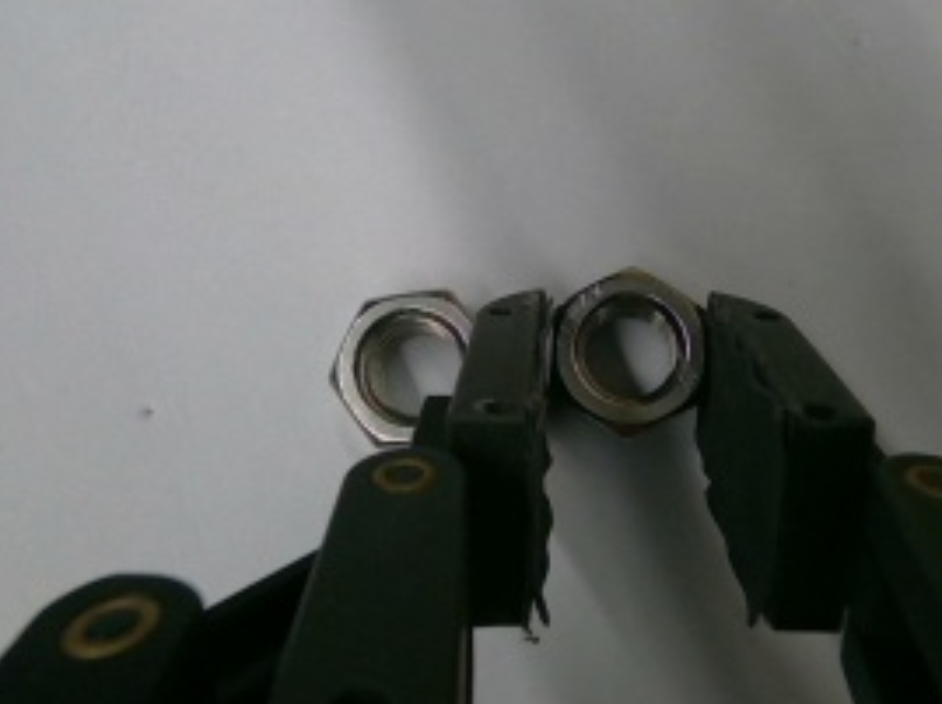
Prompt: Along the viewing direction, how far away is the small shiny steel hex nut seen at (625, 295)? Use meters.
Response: Approximately 0.091 m.

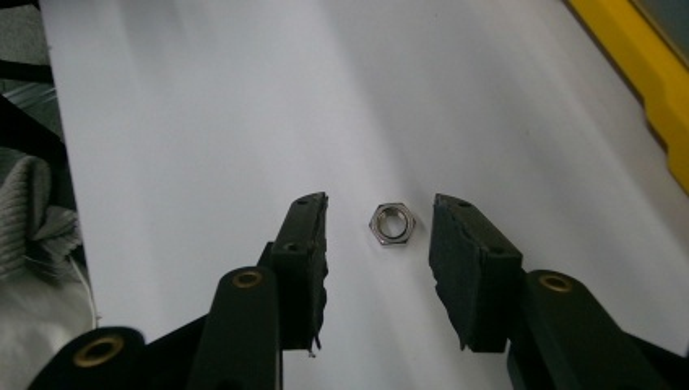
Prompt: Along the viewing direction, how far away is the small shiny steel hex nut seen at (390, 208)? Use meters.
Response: Approximately 0.183 m.

